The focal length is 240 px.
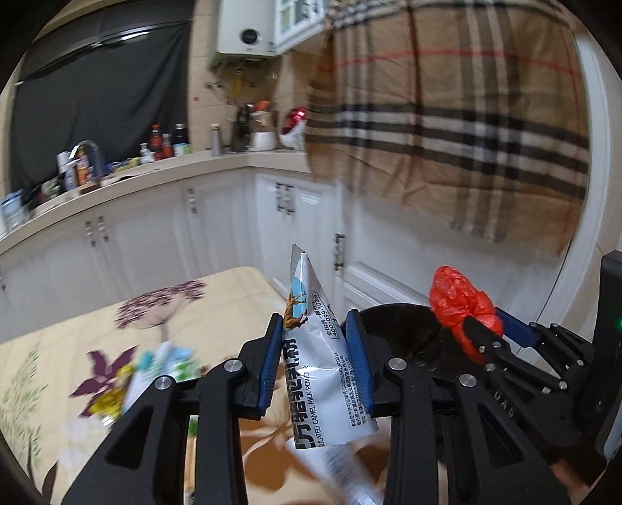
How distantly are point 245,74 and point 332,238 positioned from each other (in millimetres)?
1366

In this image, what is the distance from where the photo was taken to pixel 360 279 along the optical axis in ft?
2.235

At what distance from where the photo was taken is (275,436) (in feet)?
0.531

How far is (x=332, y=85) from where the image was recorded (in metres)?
0.471

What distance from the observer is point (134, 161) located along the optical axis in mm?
1067

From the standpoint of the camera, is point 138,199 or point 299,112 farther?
point 299,112

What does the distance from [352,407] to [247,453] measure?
5.66 inches

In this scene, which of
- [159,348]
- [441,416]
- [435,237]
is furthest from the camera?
[435,237]

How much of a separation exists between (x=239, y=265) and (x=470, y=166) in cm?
113.9

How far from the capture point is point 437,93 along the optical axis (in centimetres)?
28.4

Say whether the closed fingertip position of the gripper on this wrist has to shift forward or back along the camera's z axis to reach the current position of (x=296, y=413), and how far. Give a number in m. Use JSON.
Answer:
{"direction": "back", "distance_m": 0.052}

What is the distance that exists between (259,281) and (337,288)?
45.3 cm

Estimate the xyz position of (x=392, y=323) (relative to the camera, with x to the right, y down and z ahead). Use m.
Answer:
(0.148, 0.119, 0.430)

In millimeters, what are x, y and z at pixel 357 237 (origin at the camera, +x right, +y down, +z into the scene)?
(118, -62, 643)

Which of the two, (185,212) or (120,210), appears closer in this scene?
(120,210)

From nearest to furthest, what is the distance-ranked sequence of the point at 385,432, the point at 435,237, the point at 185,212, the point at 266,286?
the point at 385,432, the point at 266,286, the point at 435,237, the point at 185,212

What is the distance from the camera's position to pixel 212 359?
0.235 meters

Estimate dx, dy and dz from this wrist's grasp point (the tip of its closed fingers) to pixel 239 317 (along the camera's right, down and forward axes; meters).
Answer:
(-0.099, 0.040, 0.169)

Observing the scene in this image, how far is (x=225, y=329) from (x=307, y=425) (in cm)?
23.3

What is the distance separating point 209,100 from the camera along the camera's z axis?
1.186 metres

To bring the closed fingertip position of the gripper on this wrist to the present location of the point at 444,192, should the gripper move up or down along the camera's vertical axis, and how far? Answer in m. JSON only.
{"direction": "up", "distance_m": 0.152}

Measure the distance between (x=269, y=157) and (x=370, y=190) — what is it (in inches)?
21.10

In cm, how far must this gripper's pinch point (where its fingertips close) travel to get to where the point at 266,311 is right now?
19.3

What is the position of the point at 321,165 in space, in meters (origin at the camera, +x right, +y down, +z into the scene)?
(0.017, -0.236, 0.556)

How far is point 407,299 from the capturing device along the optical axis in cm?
55.9

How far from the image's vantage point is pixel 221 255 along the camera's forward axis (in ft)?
3.719

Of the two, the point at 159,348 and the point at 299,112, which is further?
the point at 299,112
